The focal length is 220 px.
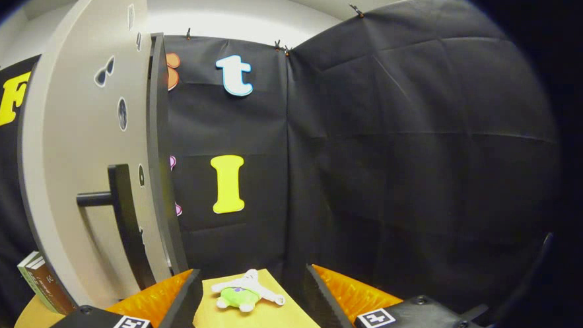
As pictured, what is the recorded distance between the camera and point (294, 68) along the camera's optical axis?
1260 mm

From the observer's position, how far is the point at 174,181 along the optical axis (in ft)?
3.00

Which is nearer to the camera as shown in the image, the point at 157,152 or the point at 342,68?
the point at 157,152

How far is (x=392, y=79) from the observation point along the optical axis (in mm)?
706

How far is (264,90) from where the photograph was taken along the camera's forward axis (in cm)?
119.6

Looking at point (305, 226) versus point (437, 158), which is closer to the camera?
point (437, 158)

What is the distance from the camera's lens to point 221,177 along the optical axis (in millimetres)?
1054

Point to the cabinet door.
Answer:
(87, 154)

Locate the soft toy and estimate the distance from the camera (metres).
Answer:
(241, 295), 0.597 metres

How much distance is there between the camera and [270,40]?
1.24 meters

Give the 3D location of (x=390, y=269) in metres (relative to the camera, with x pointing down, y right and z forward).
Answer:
(0.460, 0.421, 0.705)

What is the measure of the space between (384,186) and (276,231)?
746 mm

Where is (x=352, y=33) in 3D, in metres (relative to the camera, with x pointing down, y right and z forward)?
(-0.704, 0.319, 0.813)

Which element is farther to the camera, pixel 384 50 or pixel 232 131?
pixel 232 131

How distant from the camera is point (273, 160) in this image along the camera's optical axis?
1234 mm

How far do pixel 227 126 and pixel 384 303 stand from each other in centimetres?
110.0

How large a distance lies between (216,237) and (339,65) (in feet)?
3.88

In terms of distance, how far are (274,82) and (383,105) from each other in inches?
28.53

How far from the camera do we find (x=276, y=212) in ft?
4.10
